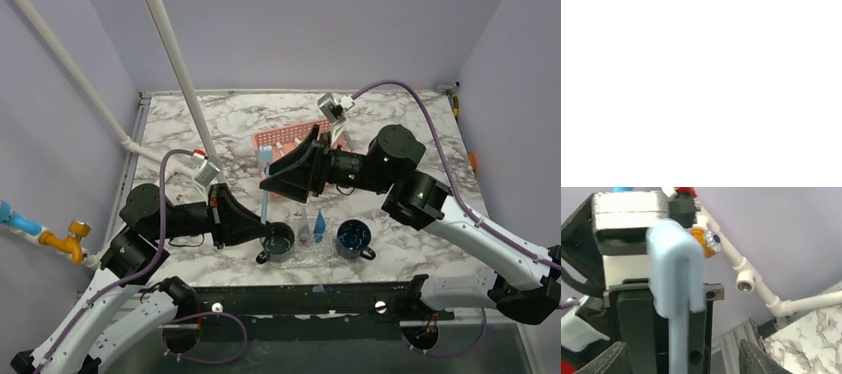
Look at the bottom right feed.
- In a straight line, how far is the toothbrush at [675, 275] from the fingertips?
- About 52 mm.
